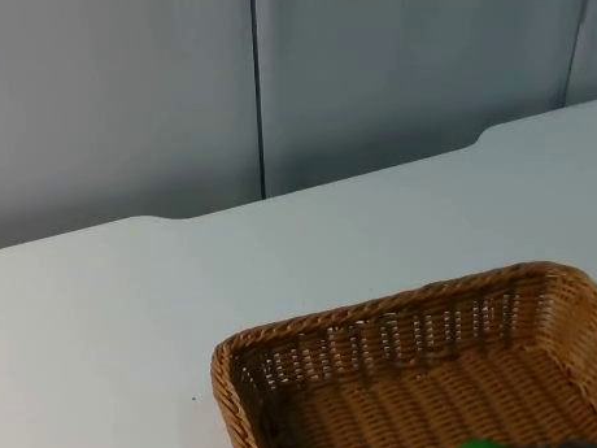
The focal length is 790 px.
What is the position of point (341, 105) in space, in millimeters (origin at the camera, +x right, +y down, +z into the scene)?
(46, -126, 866)

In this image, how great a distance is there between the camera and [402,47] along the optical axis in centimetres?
85.6

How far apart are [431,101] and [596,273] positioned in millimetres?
288

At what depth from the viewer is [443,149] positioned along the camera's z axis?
37.80 inches

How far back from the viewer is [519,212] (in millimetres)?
805

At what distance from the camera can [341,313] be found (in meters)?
0.581

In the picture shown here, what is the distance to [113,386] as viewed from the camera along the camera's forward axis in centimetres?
61.7

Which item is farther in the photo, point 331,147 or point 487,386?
point 331,147

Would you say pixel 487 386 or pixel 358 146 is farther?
pixel 358 146

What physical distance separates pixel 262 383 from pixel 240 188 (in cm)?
33.9

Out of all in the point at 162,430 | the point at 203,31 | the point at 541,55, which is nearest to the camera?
the point at 162,430

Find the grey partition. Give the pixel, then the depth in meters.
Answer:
(97,75), 0.745 meters

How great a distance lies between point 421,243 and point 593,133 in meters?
0.303

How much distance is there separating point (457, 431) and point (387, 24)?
1.461ft

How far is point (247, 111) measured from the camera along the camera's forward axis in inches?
32.49

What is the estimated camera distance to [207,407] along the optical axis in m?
0.595

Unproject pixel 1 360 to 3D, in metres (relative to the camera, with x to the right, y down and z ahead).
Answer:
(-0.246, 0.113, 0.646)

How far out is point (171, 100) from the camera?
788 millimetres
